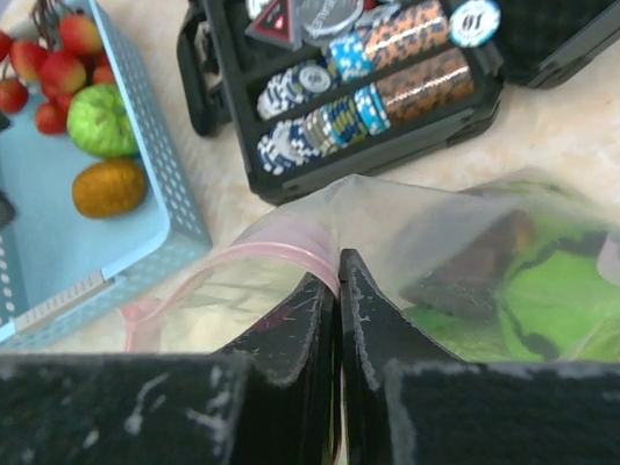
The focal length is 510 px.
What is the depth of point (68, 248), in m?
0.49
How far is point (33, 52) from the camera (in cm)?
47.3
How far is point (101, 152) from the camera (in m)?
0.46
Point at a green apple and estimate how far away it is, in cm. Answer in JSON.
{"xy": [100, 127], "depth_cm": 44.6}
